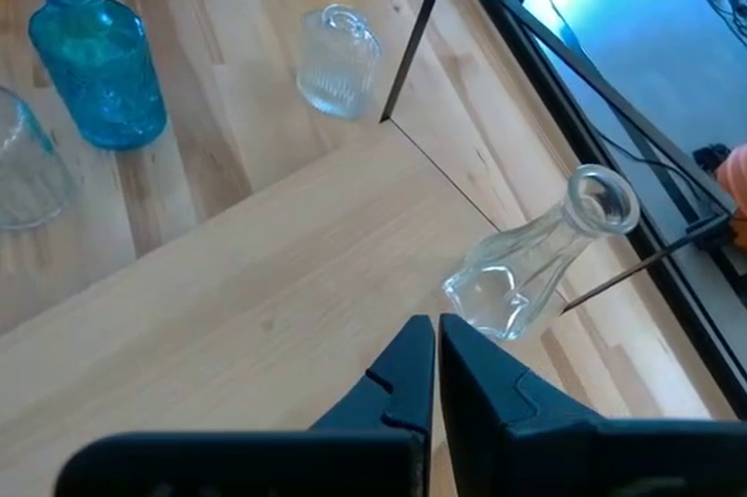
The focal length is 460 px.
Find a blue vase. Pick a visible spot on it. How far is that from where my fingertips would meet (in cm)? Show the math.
Where the fingertips would meet: pixel (437, 333), depth ≈ 10.9 cm
Blue vase: pixel (88, 36), depth ≈ 27.6 cm
Ahead = object depth - fingertip depth = 27.6 - 10.9 = 16.7 cm
Right of the fingertips ≈ -19.5 cm
Down from the fingertips ≈ -15.1 cm
Straight-line distance = √(ahead² + right² + down²) = √(16.7² + (-19.5)² + (-15.1)²) = 29.8 cm
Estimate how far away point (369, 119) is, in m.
0.419
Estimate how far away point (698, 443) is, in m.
0.034
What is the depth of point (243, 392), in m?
0.252
